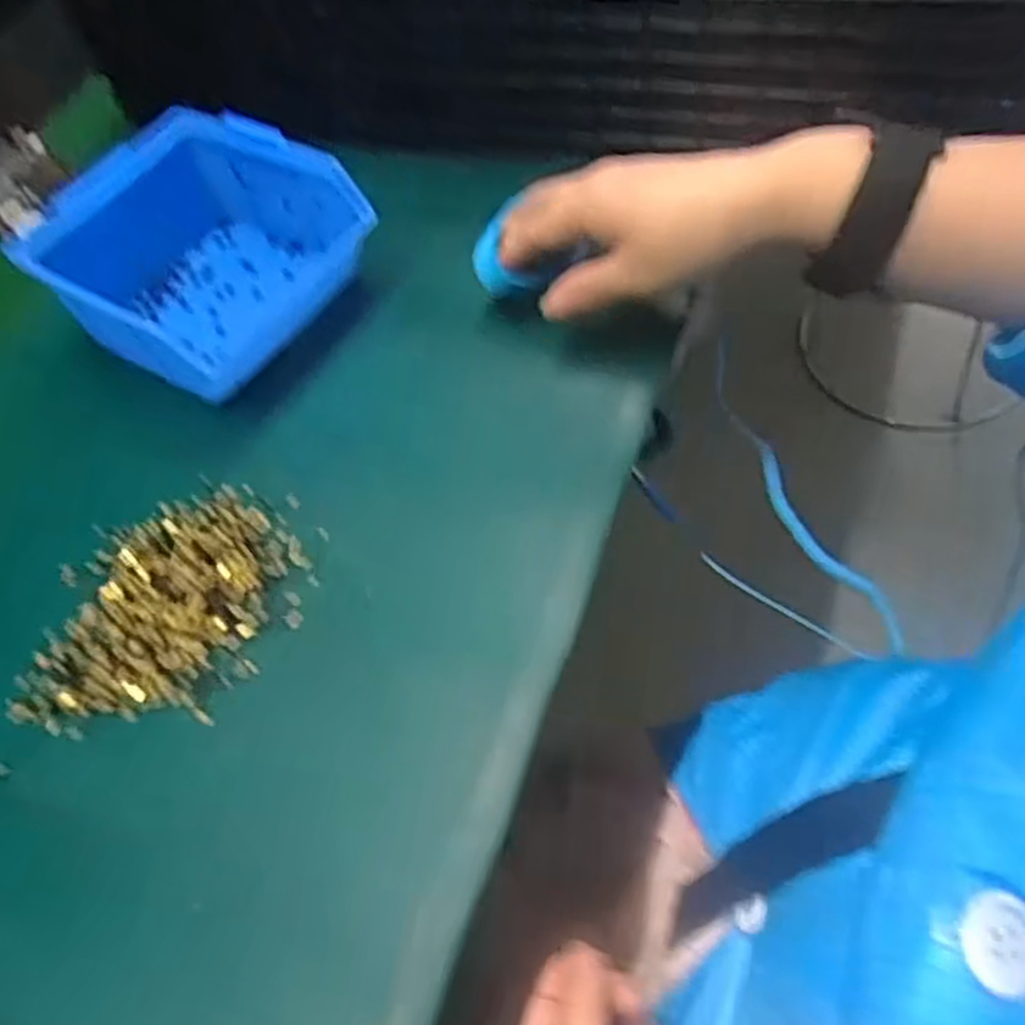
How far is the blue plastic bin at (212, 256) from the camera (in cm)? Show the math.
Opposite edges: (113, 356), (321, 150)
Actual size ≈ 14.7 cm
Size in the image = sqrt((321 - 113)^2 + (356 - 150)^2) = 293 px
Focal length ≈ 880 px
Distance = focal length * actual size / size in the image = 880 * 14.7 / 293 = 44.2 cm
